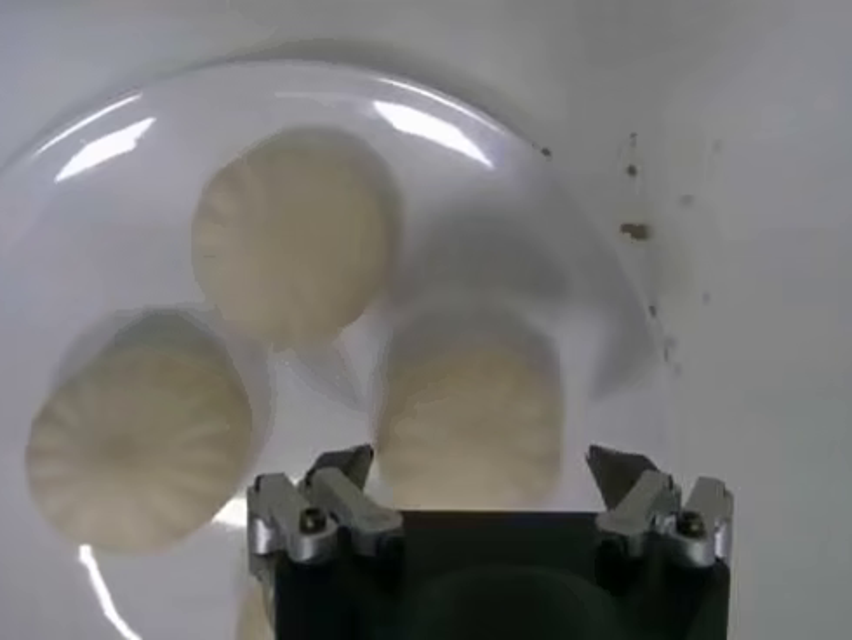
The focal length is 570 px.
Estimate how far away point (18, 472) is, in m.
0.228
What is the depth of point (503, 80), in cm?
26.5
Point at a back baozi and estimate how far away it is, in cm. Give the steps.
Location: (472, 409)
Edge pixels: (378, 427), (560, 427)
Apparent span = 560 − 378 = 182 px
Actual span ≈ 7.9 cm
Distance from the camera = focal length × actual span / apparent span = 570 × 7.9 / 182 = 24.7 cm
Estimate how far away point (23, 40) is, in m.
0.240
